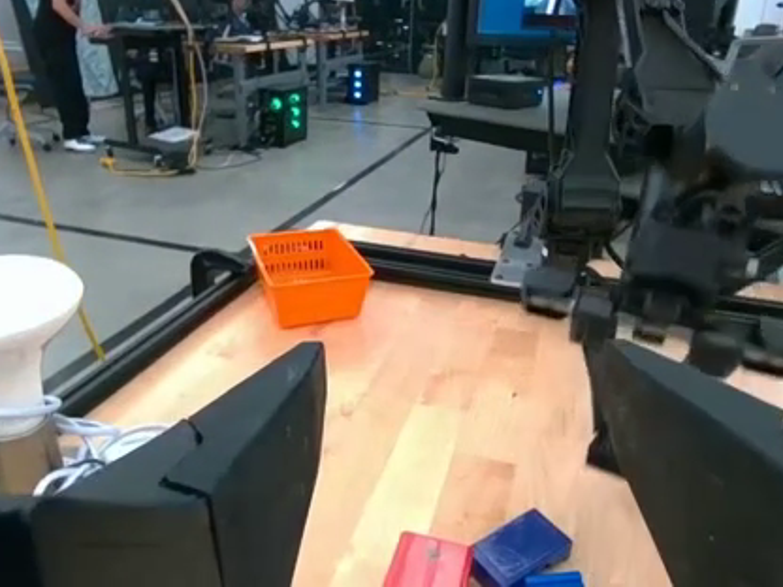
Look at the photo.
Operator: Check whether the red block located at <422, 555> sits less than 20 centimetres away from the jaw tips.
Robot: No.
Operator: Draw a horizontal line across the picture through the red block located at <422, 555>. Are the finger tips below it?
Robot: No.
